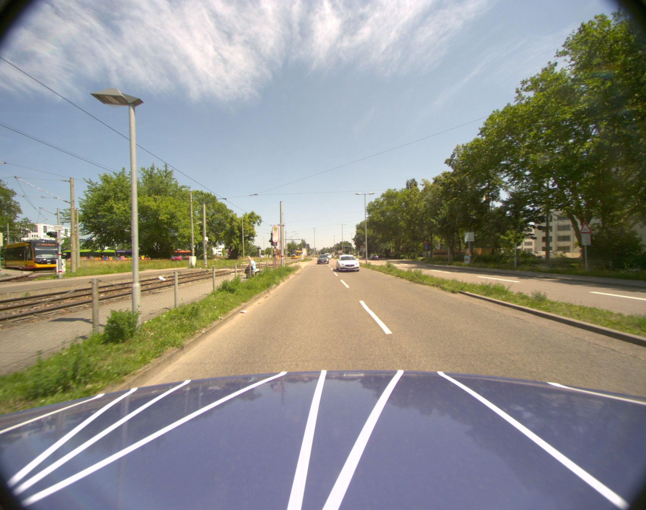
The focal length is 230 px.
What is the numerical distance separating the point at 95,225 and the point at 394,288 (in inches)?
2201

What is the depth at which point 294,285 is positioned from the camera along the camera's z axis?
12435mm

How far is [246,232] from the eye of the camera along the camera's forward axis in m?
56.1

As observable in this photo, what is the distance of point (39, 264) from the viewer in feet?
80.0

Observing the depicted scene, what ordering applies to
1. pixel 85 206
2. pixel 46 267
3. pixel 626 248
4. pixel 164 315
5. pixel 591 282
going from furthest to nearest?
1. pixel 85 206
2. pixel 46 267
3. pixel 626 248
4. pixel 591 282
5. pixel 164 315

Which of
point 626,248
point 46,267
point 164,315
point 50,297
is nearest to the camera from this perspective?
point 164,315

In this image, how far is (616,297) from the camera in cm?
753

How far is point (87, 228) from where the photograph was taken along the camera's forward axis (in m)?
44.1

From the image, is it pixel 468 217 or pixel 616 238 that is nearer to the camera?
pixel 616 238

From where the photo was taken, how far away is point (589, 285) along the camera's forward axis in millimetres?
10652

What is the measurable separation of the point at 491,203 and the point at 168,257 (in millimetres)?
60658

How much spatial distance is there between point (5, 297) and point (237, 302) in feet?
29.1

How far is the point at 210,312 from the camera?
5828 millimetres

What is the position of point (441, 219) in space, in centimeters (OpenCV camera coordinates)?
(1574, -514, 3056)

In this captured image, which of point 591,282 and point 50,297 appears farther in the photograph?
point 591,282

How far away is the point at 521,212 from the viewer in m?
19.0

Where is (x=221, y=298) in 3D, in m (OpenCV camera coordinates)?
(-3.29, 1.31, 7.27)

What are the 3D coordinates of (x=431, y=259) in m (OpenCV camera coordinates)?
(16.26, 0.28, 34.54)

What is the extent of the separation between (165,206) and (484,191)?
52.3 m

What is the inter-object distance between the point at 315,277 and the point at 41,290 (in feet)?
43.4

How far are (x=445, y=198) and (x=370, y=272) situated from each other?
2223 centimetres

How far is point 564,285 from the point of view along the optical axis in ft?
34.4

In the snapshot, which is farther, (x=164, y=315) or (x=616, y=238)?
(x=616, y=238)
